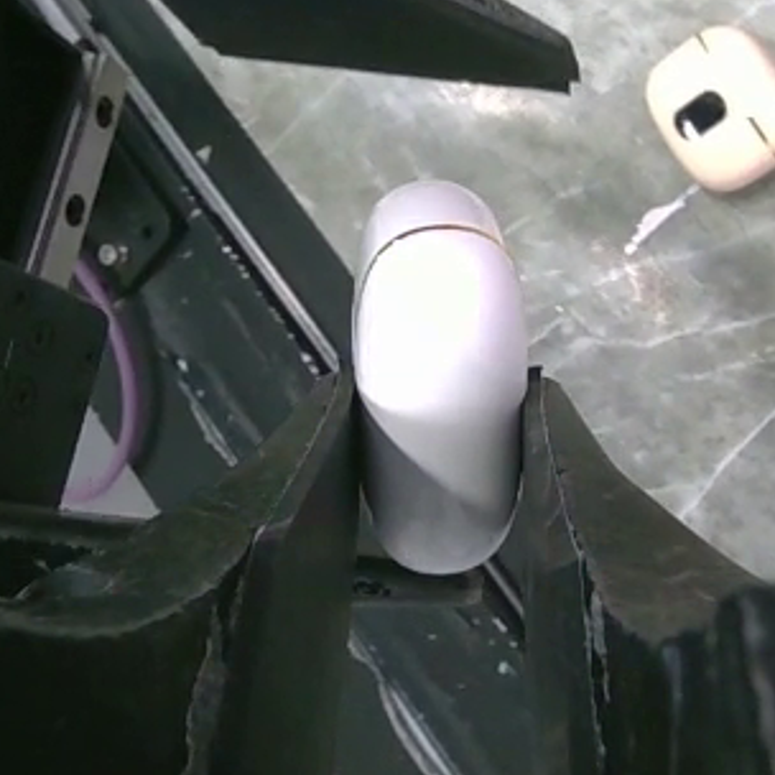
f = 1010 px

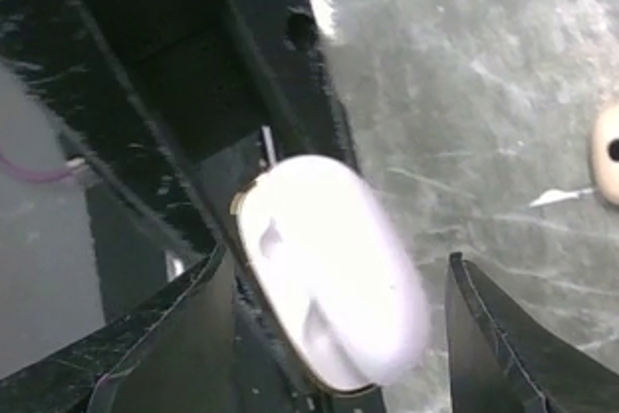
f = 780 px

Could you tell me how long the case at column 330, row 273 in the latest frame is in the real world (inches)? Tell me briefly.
I'd guess 2.2 inches.
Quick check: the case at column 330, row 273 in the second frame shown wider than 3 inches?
no
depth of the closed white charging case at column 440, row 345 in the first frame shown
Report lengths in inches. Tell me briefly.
It's 4.9 inches away.
